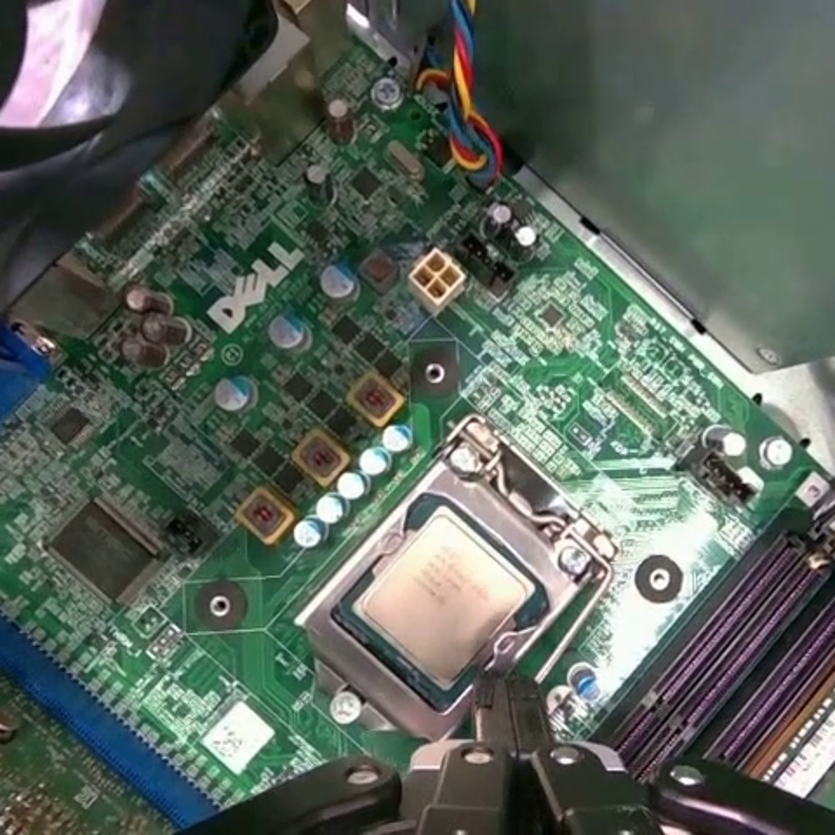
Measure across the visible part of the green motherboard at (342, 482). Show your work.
Real size ≈ 16.0 cm
Opposite edges: (125, 721), (570, 232)
Size in pixels = √((570 - 125)² + (721 - 232)²) = 661 px
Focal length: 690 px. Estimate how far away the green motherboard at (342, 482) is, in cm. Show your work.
Depth = focal length × real size / size in pixels = 690 × 16.0 / 661 = 16.7 cm
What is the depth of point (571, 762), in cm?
10.8
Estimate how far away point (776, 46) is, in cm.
9.8
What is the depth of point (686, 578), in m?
0.17
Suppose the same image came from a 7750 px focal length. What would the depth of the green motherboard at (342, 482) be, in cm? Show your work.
Depth = focal length × real size / size in pixels = 7750 × 16.0 / 661 = 187.6 cm
